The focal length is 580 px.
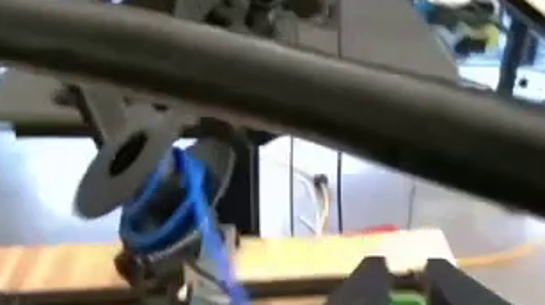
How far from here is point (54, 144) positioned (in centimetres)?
271.0

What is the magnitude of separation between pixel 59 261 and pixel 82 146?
75.91 inches

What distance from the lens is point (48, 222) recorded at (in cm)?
219.1

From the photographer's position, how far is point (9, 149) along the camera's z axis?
104.76 inches

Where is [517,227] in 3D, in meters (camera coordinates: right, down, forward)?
(0.982, 0.301, 2.163)

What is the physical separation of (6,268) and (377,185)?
5.959 feet

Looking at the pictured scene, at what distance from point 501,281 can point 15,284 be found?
5.294 ft

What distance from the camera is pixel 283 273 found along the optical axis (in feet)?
2.612

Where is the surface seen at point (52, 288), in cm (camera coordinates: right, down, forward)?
(-28.8, 18.2, 79.6)

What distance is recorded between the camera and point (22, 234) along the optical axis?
212.9 centimetres

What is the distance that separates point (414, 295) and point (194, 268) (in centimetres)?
29.0

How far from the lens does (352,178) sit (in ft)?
8.190

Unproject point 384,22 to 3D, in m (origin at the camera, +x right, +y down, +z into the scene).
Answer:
(0.226, -0.260, 1.134)

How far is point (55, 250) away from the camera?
0.865m

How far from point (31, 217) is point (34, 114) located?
141.4 cm

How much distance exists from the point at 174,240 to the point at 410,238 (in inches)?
15.36

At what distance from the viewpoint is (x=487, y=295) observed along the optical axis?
0.083 metres

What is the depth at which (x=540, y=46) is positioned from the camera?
10.867ft
